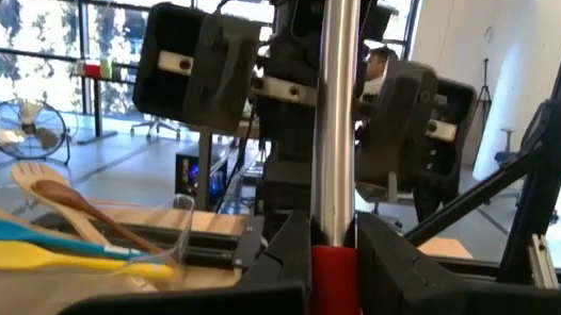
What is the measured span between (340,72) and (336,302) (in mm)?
73

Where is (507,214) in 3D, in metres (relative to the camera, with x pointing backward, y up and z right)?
(-3.133, -0.545, 2.175)

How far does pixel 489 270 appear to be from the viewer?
0.517m

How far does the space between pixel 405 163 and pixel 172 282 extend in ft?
1.166

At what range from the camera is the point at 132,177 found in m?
3.161

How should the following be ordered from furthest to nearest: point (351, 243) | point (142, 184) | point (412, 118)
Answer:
point (142, 184) → point (412, 118) → point (351, 243)

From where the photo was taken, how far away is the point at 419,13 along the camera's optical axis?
12.850 ft

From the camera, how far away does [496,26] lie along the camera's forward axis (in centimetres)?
379.5

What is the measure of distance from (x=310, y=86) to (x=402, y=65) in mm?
51

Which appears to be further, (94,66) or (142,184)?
(94,66)

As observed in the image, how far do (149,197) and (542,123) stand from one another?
2.744 metres

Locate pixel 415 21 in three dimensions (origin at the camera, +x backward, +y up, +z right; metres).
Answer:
(-3.948, 1.578, 1.568)

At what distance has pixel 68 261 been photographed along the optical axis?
1.206 ft

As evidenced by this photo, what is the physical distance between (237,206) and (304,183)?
2081 mm

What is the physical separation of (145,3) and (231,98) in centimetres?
453.2

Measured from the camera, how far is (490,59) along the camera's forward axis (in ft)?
12.640

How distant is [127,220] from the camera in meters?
0.598

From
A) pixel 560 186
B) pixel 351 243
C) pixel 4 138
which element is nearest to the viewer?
pixel 351 243

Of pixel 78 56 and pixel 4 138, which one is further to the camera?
pixel 78 56

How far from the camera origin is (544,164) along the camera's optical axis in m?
0.444

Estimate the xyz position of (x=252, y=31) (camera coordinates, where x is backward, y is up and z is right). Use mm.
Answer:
(-164, 59, -13)

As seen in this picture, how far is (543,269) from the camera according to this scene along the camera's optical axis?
0.446 metres

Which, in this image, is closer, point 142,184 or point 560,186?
point 560,186
